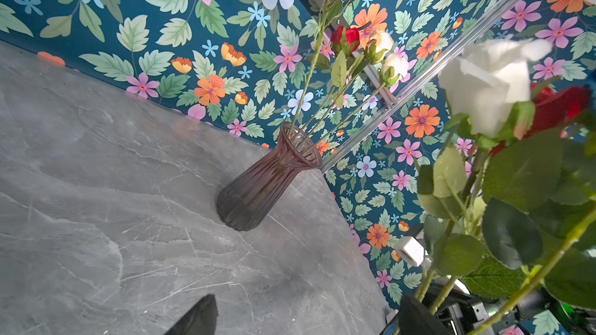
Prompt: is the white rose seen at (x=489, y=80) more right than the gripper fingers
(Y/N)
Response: Y.

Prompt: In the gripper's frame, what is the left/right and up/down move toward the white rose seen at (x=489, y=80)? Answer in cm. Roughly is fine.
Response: right 10 and up 8

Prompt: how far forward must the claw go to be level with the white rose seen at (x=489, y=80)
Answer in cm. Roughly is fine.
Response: 8

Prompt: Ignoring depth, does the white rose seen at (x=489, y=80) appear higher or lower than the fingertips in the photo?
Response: Higher.

